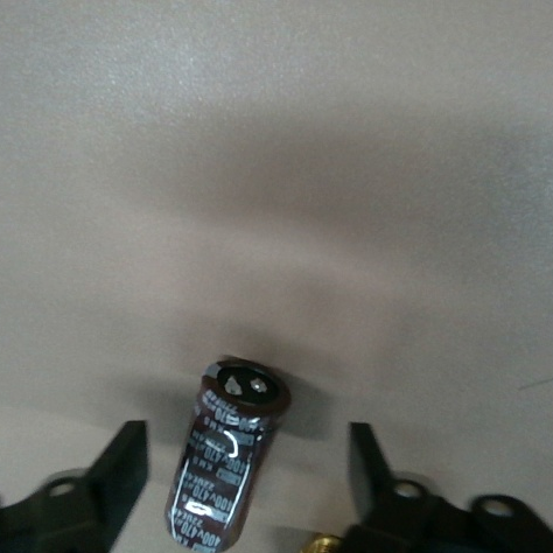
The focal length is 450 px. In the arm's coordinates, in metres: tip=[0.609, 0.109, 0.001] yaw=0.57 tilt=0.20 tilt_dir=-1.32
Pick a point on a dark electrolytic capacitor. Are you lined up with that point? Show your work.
Dark electrolytic capacitor: pixel (242, 403)
Going straight down, the gripper lands at: (247, 455)
Error right in the picture ~ 0.002 m
Error up in the picture ~ 0.032 m
Picture right, in the arm's axes = (cos(yaw), sin(yaw)) = (cos(0.57), sin(0.57)) = (0.842, 0.540)
Picture up, in the arm's axes = (-sin(yaw), cos(yaw)) = (-0.540, 0.842)
Move = error right * picture right + error up * picture up = 0.002 * (0.842, 0.540) + 0.032 * (-0.540, 0.842) = (-0.016, 0.028) m
Goal = tip + move = (0.609, 0.109) + (-0.016, 0.028) = (0.593, 0.137) m
Distance to move = sqrt((-0.016)**2 + 0.028**2) = 0.032 m
Lined up (within 0.02 m)? 0.032 >= 0.02, so no
